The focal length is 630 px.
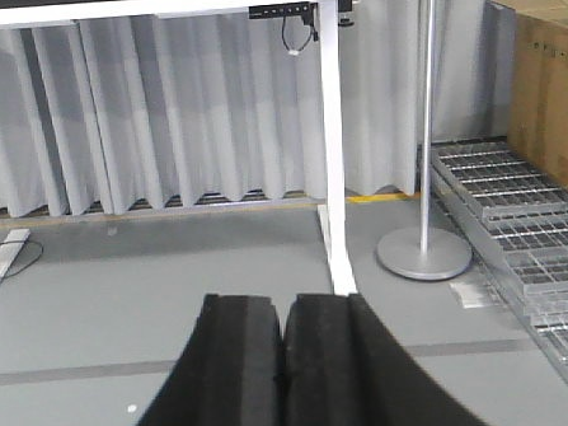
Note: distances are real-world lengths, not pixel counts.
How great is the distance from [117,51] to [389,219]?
1053 mm

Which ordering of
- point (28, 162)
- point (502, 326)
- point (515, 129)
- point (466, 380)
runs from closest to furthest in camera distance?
point (466, 380) < point (502, 326) < point (515, 129) < point (28, 162)

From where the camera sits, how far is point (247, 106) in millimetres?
2142

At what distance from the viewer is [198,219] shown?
7.239 feet

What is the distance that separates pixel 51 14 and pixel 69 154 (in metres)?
0.913

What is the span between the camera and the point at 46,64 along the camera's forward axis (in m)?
1.989

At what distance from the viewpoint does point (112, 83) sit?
2.042 meters

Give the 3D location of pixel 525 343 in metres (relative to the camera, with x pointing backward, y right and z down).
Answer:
(-1.526, 0.573, 0.309)

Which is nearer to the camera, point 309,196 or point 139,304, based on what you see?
point 139,304

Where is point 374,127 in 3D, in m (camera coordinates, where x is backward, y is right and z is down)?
(-2.168, 0.313, -0.297)

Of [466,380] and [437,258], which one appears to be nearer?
[466,380]

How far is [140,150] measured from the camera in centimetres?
214.0

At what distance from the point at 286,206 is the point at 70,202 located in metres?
0.756

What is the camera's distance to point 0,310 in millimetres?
1793

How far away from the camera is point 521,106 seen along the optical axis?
193.9cm

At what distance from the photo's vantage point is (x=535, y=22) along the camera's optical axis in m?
1.782

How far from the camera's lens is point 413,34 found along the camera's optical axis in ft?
6.553

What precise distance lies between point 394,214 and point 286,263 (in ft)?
1.538

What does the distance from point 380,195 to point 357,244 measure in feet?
1.158

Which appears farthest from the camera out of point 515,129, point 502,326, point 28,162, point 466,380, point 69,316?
point 28,162

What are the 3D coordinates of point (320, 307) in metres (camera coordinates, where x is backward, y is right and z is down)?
(-0.115, 0.007, 0.017)

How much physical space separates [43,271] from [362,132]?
1131 millimetres

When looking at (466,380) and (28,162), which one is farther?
(28,162)
